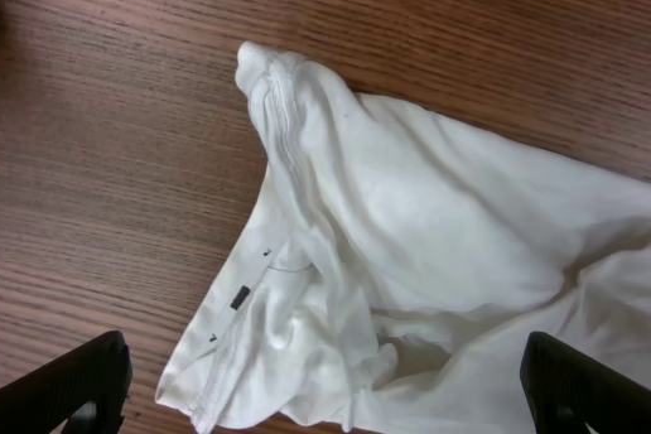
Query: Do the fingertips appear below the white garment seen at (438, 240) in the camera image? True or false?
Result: True.
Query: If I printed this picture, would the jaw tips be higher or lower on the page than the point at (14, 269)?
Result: Lower.
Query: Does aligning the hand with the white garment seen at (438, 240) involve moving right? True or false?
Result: True.
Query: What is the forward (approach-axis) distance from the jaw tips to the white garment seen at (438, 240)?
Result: About 0.082 meters.
